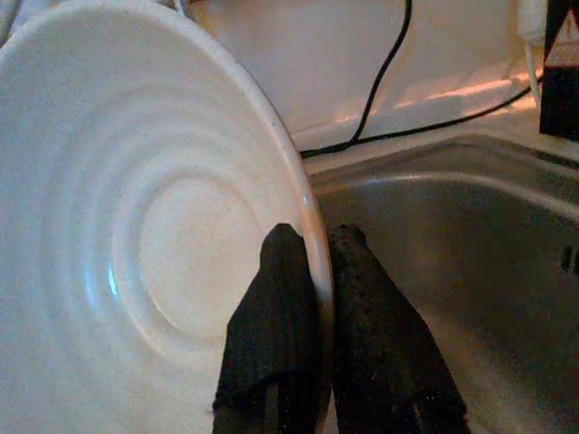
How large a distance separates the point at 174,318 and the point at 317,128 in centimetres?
34.4

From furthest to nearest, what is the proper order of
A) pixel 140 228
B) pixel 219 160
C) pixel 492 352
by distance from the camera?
pixel 492 352, pixel 140 228, pixel 219 160

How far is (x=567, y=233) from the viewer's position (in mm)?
232

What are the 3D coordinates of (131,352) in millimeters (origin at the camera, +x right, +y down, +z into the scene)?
(-66, 58, 149)

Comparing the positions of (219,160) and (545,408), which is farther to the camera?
(545,408)

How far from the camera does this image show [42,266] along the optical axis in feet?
0.503

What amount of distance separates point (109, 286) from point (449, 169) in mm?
306

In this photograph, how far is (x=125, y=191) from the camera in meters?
0.148

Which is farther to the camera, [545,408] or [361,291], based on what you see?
[545,408]

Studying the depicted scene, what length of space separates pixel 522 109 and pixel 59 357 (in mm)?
491

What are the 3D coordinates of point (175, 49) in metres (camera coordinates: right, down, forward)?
(-0.031, -0.044, 0.098)

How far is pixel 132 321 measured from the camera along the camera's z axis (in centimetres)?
15.3

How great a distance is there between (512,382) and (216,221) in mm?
298

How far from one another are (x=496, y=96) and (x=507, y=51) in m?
0.051

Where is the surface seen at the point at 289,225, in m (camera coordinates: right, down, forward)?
(0.000, 0.003, 0.087)

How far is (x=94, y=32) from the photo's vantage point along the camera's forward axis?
105 mm

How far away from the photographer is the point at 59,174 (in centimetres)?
14.6

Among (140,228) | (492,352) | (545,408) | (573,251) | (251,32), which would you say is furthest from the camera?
(251,32)

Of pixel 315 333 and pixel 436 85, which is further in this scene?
pixel 436 85

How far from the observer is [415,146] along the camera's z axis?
409 mm

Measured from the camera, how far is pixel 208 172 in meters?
0.130

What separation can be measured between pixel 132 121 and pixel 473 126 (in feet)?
1.328

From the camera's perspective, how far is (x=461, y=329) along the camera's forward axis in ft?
1.130
